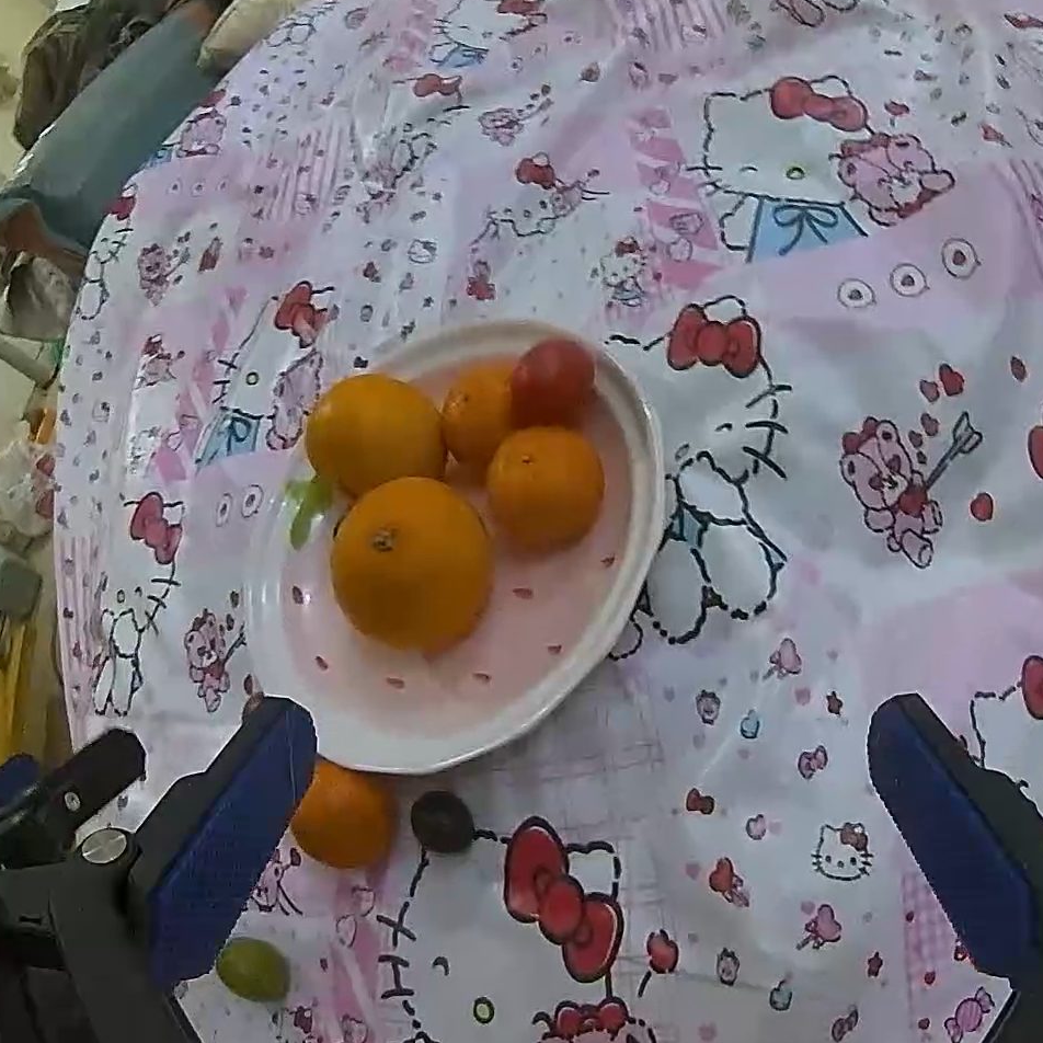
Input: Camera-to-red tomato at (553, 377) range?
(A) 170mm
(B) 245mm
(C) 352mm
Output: B
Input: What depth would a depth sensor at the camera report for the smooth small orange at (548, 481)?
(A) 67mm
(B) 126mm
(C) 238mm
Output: C
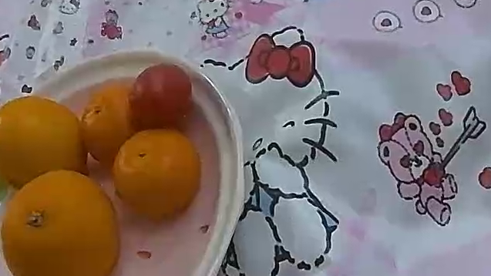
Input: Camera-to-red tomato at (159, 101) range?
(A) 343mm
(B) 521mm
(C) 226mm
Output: C
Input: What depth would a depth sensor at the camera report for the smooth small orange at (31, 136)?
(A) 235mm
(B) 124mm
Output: A
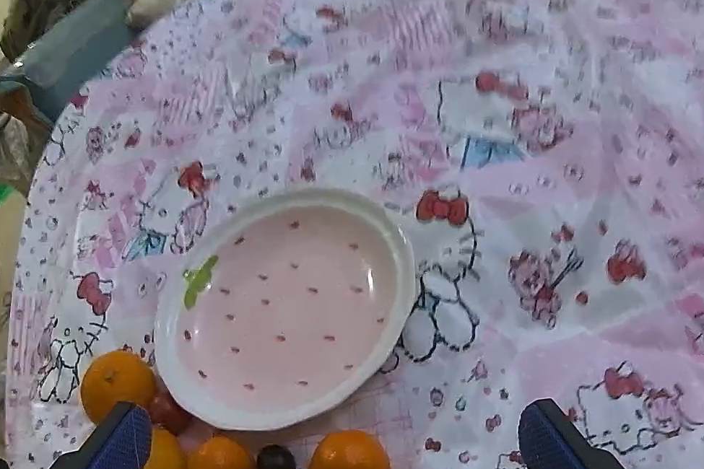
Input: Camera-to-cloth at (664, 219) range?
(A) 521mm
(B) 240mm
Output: B
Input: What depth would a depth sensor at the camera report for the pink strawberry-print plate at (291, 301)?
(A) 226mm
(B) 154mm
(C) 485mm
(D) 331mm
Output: D
